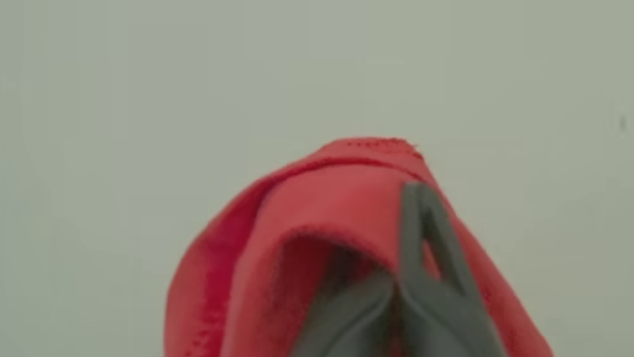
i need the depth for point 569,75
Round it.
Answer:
44 centimetres
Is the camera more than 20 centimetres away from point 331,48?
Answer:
yep
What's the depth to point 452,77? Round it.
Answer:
42 centimetres
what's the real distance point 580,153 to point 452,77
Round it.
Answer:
12 centimetres
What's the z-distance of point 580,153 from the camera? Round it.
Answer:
45 centimetres
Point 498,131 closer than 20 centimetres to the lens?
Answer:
nope
